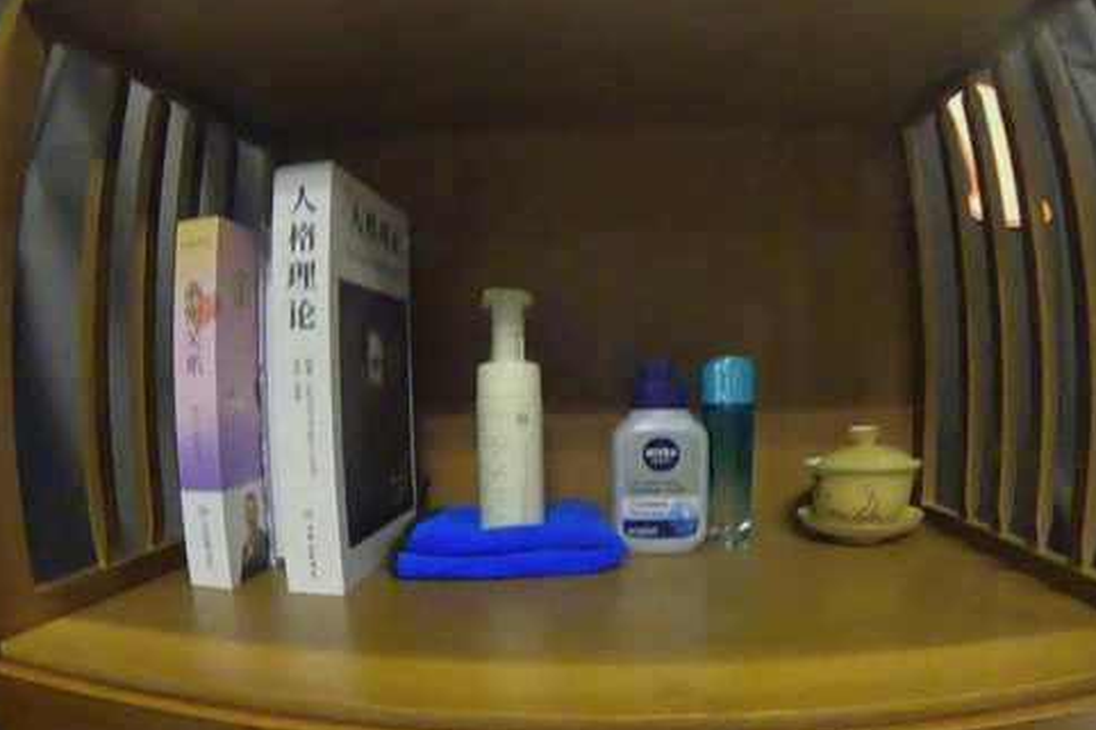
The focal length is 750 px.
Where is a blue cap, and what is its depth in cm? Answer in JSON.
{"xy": [733, 378], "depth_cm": 47.0}
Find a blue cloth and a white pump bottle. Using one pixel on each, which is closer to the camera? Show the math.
Blue cloth: pixel (571, 542), depth ≈ 43.2 cm
White pump bottle: pixel (510, 383), depth ≈ 48.9 cm
Compare the depths: 43.2 < 48.9
Closer to the camera: blue cloth
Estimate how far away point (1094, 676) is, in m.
0.23
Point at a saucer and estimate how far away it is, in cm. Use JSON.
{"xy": [844, 531], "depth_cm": 46.1}
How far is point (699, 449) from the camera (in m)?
0.46
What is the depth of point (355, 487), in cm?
42.7
